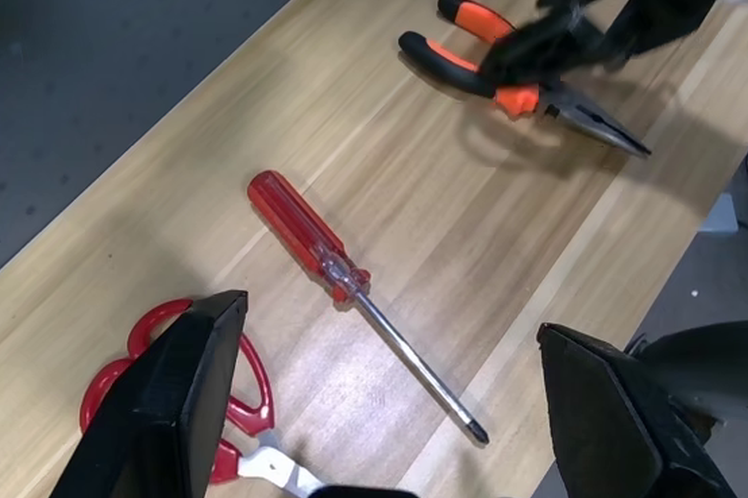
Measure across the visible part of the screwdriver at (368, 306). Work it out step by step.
True size ≈ 18.3 cm
Edges: (255, 179), (488, 440)
Size in pixels = √((488 - 255)² + (440 - 179)²) = 350 px
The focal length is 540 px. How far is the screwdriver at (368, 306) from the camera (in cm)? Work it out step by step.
Depth = focal length · true size / size in pixels = 540 · 18.3 / 350 = 28.2 cm
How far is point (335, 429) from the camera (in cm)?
26.3
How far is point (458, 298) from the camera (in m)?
0.28
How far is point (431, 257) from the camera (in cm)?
28.6
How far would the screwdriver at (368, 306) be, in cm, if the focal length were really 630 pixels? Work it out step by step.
Depth = focal length · true size / size in pixels = 630 · 18.3 / 350 = 32.9 cm
